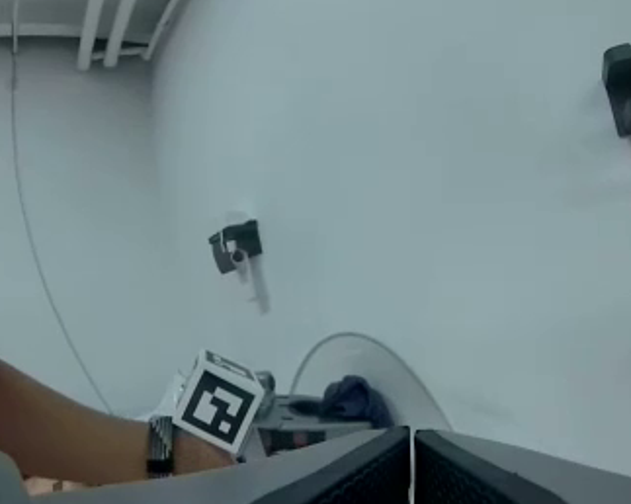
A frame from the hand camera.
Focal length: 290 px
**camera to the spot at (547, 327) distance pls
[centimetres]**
35.8 cm.

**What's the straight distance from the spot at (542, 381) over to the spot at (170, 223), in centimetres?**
I get 180.6 cm.

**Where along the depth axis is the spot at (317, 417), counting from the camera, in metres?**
Its depth is about 0.287 m.

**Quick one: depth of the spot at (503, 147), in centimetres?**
Estimated at 39.3 cm.

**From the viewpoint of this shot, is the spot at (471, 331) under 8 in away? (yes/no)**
No.

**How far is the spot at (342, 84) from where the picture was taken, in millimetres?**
Roughly 643 mm from the viewpoint.

